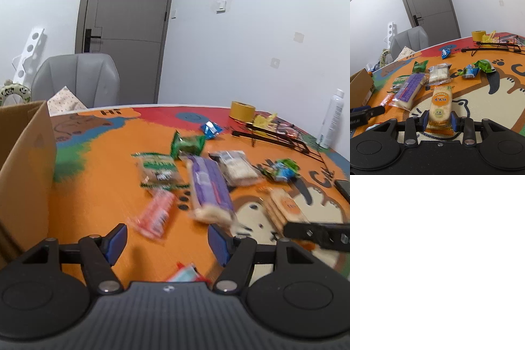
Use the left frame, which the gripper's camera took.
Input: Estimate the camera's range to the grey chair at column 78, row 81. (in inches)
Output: 35.1 inches.
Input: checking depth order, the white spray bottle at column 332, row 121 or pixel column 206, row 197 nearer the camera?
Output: Pixel column 206, row 197.
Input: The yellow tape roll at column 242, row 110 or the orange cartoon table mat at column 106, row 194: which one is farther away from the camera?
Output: The yellow tape roll.
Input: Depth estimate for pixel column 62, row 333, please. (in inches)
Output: 1.3 inches.
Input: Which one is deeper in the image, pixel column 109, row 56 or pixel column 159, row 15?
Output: Pixel column 159, row 15.
